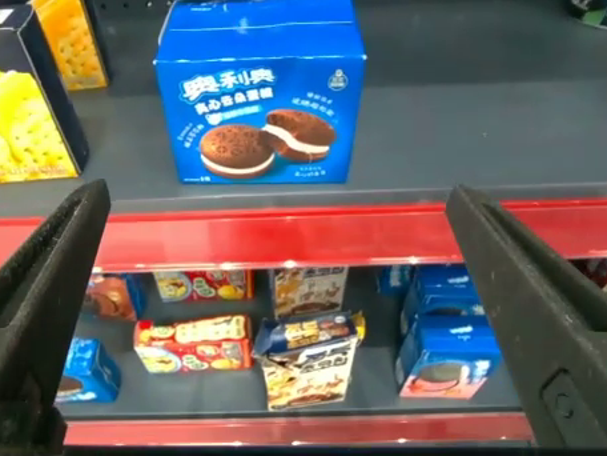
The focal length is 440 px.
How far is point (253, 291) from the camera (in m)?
0.704
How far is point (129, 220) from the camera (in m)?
0.289
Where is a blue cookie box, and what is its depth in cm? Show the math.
Position in the image: (260, 56)
Endpoints: (160, 87), (361, 84)
Size in pixels = √((361 - 160)² + (87 - 84)²) = 201 px
Real size ≈ 11.3 cm
Distance from the camera = focal length × real size / size in pixels = 440 × 11.3 / 201 = 24.7 cm
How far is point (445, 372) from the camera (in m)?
0.547
